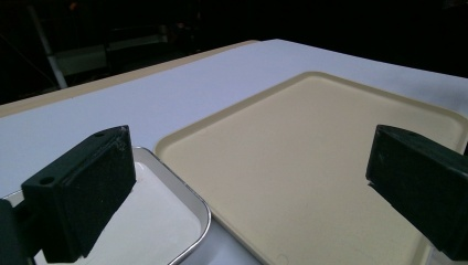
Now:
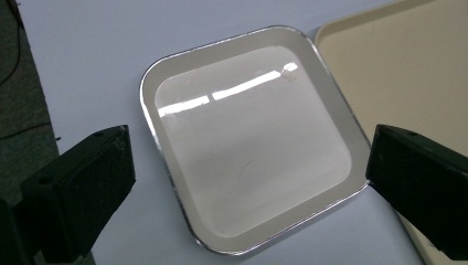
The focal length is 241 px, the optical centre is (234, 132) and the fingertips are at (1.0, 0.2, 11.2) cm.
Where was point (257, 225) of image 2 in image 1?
out of view
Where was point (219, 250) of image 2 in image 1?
out of view
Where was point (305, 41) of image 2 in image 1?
[147, 152]
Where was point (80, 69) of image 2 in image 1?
out of view
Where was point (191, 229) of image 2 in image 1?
out of view
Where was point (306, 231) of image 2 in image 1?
out of view
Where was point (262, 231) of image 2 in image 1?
out of view
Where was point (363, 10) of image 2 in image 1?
[191, 123]
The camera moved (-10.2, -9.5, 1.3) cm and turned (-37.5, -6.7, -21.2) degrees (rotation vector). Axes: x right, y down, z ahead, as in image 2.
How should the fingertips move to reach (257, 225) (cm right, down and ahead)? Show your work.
In image 1: out of view, so can't triangulate
Estimated depth ≈ 17.4 cm
Right of the camera = (x − centre x) × depth ÷ focal length = (257 − 234) × 17.4 ÷ 241 = 1.7 cm
Down from the camera = (y − centre y) × depth ÷ focal length = (225 − 132) × 17.4 ÷ 241 = 6.7 cm
From the fingertips = (right, down, depth) − fingertips = (1.7, 6.7, 17.4) − (1.0, 0.2, 11.2) = (0.7, 6.5, 6.2) cm
Between the fingers? no
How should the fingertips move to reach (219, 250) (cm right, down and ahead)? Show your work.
In image 1: out of view, so can't triangulate
Estimated depth ≈ 16.0 cm
Right of the camera = (x − centre x) × depth ÷ focal length = (219 − 234) × 16.0 ÷ 241 = -1.0 cm
Down from the camera = (y − centre y) × depth ÷ focal length = (250 − 132) × 16.0 ÷ 241 = 7.8 cm
From the fingertips = (right, down, depth) − fingertips = (-1.0, 7.8, 16.0) − (1.0, 0.2, 11.2) = (-2.0, 7.6, 4.8) cm
Between the fingers? no
